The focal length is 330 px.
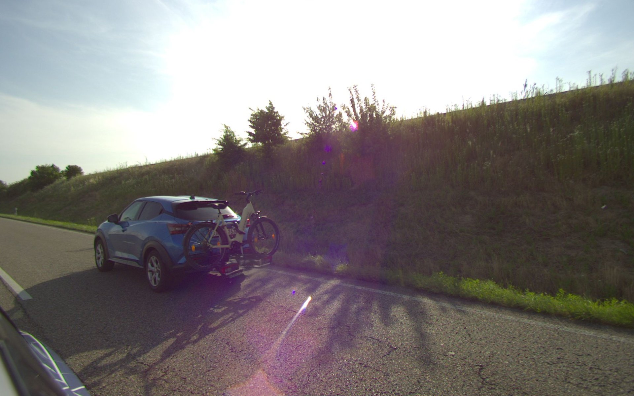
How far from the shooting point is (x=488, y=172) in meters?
9.34

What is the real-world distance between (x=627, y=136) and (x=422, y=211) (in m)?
5.23

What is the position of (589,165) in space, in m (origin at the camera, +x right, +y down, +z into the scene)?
(6.90, -0.77, 8.21)

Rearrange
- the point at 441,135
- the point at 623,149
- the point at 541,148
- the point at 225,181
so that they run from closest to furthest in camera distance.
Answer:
the point at 623,149
the point at 541,148
the point at 441,135
the point at 225,181

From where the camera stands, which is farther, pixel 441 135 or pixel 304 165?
pixel 304 165

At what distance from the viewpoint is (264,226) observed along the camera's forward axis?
4117 millimetres

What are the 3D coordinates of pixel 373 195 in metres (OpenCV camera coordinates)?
(2.17, -0.06, 11.56)

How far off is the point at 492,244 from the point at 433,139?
6.33m

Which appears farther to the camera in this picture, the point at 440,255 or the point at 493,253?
the point at 440,255

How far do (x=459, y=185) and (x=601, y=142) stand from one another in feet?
11.3

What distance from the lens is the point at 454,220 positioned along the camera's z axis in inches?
342

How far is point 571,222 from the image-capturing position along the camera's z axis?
7082 mm

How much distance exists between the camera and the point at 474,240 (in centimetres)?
778

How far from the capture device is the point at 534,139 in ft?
32.1

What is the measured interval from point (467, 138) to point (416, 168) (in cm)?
226

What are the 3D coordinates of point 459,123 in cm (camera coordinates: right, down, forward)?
(573, -279, 1284)

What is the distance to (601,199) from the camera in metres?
7.20

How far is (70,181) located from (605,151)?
62370 millimetres

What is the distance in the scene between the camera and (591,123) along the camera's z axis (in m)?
9.39

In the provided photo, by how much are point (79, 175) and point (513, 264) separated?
61.7 m

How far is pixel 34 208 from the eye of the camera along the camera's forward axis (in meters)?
45.2

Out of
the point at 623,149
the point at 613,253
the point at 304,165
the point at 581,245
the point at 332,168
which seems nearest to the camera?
the point at 613,253

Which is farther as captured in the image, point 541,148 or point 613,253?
point 541,148
